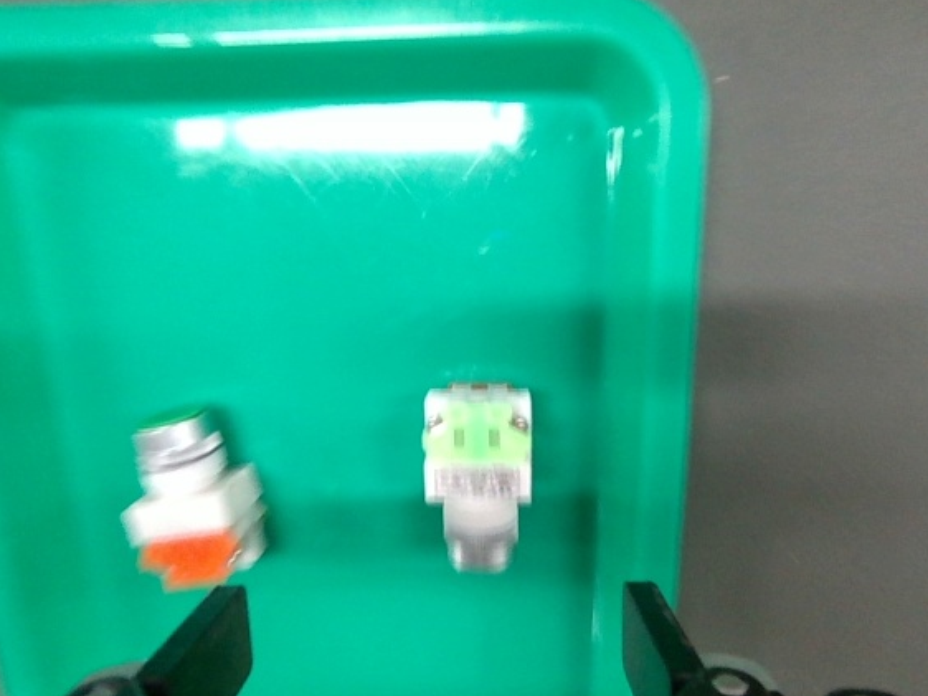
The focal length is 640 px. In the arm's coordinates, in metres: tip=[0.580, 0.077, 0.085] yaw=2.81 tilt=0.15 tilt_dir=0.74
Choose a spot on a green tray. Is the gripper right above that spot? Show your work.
Green tray: at (299, 212)
Spot straight below the gripper: (463, 518)
Error right in the picture: about -0.058 m
Error up in the picture: about 0.108 m
Picture right, in the arm's axes = (cos(yaw), sin(yaw)) = (cos(2.81), sin(2.81)) = (-0.946, 0.326)
Picture up, in the arm's axes = (-sin(yaw), cos(yaw)) = (-0.326, -0.946)
Move = error right * picture right + error up * picture up = -0.058 * (-0.946, 0.326) + 0.108 * (-0.326, -0.946) = (0.020, -0.121) m
Goal = tip + move = (0.580, 0.077) + (0.020, -0.121) = (0.600, -0.044) m
Length of the move = sqrt(0.020^2 + (-0.121)^2) = 0.123 m
Lined up (within 0.02 m)? 0.123 >= 0.02, so no
